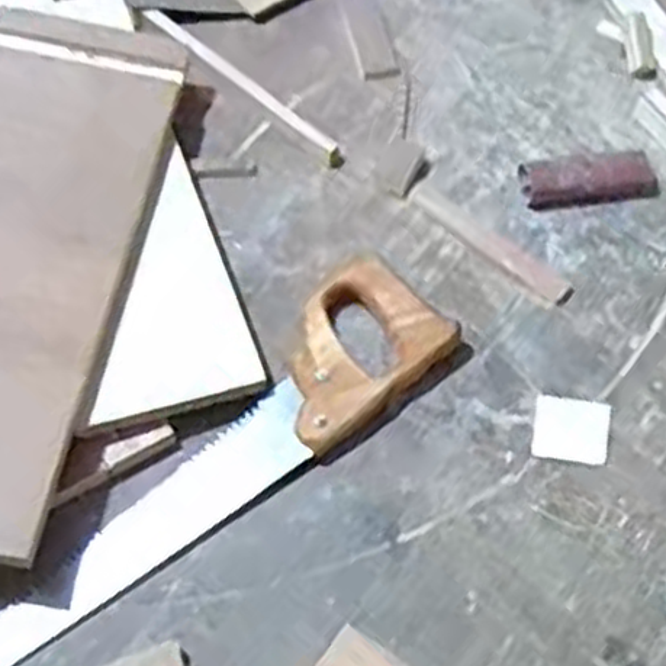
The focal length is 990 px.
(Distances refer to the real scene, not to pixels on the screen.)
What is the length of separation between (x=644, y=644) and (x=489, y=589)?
103 millimetres

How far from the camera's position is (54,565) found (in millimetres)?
642

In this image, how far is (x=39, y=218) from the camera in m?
0.713

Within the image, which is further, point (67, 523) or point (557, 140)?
point (557, 140)

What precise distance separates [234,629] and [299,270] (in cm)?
27.6

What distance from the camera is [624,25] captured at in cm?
88.0

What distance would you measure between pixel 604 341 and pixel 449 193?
0.173 meters

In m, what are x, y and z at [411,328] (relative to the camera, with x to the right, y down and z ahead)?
(0.056, -0.002, 0.713)

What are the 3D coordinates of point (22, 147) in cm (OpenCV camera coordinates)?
(-22.8, -13.5, 74.6)

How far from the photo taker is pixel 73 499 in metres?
0.654

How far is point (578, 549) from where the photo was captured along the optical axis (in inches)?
25.75

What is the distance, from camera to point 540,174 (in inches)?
31.15

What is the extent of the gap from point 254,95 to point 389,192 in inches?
5.94

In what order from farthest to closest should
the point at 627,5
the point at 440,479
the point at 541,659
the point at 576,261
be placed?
1. the point at 627,5
2. the point at 576,261
3. the point at 440,479
4. the point at 541,659

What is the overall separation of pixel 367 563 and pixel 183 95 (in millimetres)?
416

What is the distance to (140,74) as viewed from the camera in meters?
0.796

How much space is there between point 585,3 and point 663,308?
1.010 feet

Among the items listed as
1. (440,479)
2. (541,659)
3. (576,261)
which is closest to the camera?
(541,659)

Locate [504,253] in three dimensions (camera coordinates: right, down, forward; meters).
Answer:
(0.133, -0.061, 0.778)

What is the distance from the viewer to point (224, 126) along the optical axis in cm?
84.1

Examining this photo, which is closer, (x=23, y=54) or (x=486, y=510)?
(x=486, y=510)

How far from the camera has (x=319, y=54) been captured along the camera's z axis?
2.878ft
